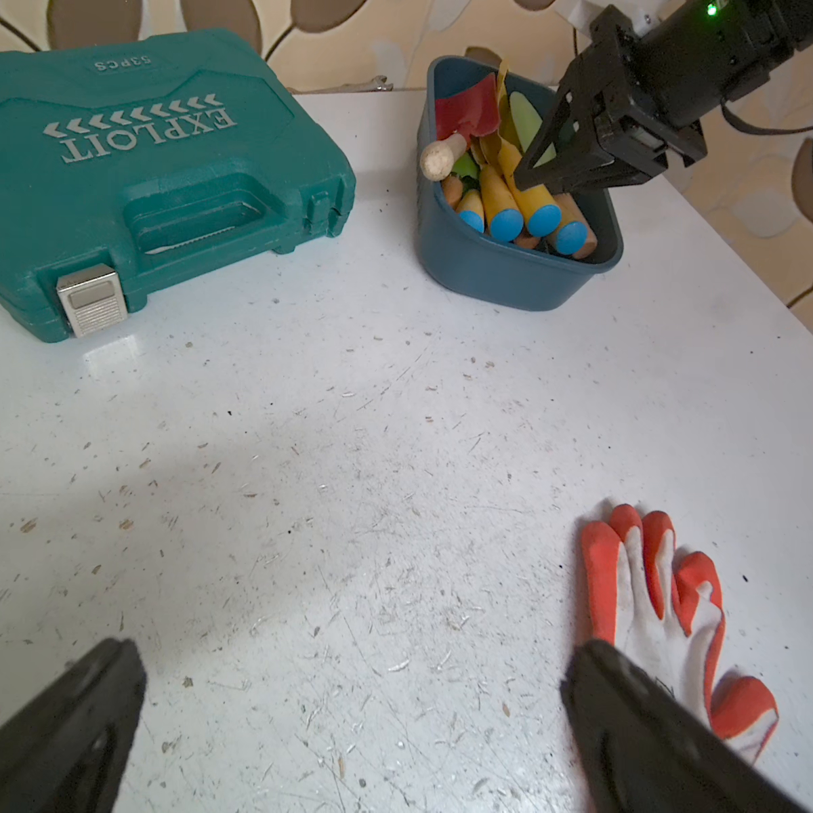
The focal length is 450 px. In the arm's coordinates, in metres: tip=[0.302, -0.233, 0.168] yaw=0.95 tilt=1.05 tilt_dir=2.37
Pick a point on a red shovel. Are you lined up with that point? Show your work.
Red shovel: at (467, 116)
Spot straight below the gripper: (272, 689)
Error right in the picture ≈ 0.123 m
Error up in the picture ≈ 0.410 m
Picture right, in the arm's axes = (cos(yaw), sin(yaw)) = (cos(0.95), sin(0.95)) = (0.582, 0.813)
Picture up, in the arm's axes = (-sin(yaw), cos(yaw)) = (-0.813, 0.582)
Move = error right × picture right + error up × picture up = 0.123 × (0.582, 0.813) + 0.410 × (-0.813, 0.582) = (-0.262, 0.339) m
Goal = tip + move = (0.302, -0.233) + (-0.262, 0.339) = (0.040, 0.106) m
Distance to move = √((-0.262)² + 0.339²) = 0.428 m
Lined up (within 0.02 m)? 0.428 ≥ 0.02, so no
